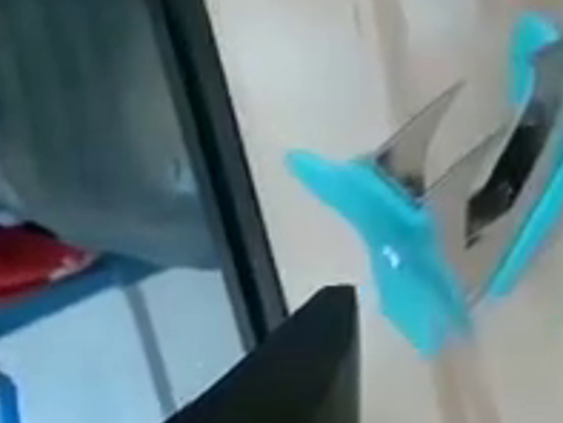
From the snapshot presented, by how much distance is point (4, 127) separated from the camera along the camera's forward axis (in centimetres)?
59.9

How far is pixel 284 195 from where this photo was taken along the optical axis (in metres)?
0.198

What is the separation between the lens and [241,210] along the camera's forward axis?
20.9 centimetres

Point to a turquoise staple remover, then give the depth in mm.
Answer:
(484,184), 133 mm

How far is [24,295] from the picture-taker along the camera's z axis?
724 mm

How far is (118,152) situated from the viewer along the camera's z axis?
1.827 feet

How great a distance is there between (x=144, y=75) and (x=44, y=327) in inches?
9.53

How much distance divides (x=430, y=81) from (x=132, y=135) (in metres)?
0.402

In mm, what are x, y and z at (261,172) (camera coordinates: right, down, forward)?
(-4, -8, 200)

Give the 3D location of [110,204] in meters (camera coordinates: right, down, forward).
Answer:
(-0.101, -0.005, 0.583)

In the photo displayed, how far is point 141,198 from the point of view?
1.852 feet

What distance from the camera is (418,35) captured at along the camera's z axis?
6.22 inches

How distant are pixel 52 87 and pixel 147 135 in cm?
7.1

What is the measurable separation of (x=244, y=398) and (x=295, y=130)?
0.116 m

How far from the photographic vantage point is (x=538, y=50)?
0.131 meters
